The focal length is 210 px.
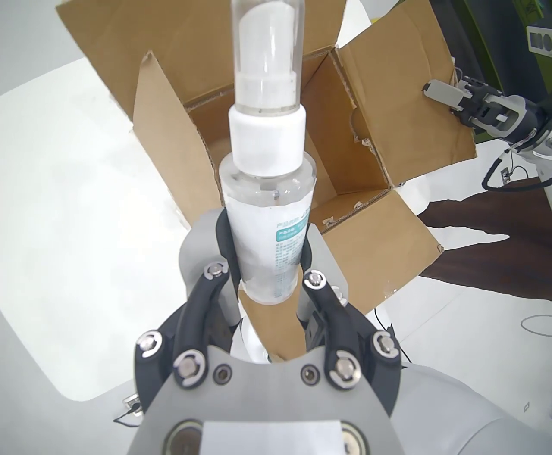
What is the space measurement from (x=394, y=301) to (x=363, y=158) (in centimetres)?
137.4

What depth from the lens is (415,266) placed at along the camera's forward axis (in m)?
0.28

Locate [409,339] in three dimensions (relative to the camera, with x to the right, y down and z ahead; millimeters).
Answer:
(989, 776, 1394)

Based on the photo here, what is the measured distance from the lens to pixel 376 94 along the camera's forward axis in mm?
287

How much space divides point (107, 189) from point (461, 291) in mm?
2205

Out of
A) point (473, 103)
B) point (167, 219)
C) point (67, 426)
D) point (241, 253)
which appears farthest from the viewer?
point (67, 426)

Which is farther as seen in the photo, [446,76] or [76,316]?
[76,316]

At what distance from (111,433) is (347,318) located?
1.55 m

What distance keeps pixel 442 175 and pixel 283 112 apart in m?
1.80

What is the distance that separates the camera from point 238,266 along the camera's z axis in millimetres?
120

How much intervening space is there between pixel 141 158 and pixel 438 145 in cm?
50.0

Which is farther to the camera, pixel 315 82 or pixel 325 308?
pixel 315 82

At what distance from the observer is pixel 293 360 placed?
0.06m

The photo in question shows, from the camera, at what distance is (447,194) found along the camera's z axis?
1.37 meters

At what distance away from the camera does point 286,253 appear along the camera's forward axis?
104 mm

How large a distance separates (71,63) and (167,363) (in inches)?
21.66

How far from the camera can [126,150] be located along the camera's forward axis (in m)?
0.37

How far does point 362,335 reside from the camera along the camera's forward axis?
0.07m

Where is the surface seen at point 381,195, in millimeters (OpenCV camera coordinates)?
(174, -52, 312)

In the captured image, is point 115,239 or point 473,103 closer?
point 473,103

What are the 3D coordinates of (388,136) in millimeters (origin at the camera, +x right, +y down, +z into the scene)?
(185, -143, 309)

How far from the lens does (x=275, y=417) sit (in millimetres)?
48

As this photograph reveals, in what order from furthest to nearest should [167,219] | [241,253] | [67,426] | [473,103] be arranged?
[67,426] → [167,219] → [473,103] → [241,253]
